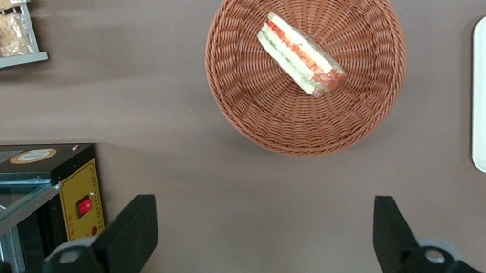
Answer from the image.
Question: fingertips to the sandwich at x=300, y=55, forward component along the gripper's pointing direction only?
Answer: 33.8 cm or so.

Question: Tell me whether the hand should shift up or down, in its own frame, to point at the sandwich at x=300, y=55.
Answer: Go up.

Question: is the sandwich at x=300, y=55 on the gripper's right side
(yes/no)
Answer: yes

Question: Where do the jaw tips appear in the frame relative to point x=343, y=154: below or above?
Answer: The jaw tips appear below point x=343, y=154 in the frame.

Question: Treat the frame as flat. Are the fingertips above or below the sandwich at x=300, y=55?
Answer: The fingertips appear below the sandwich at x=300, y=55 in the frame.

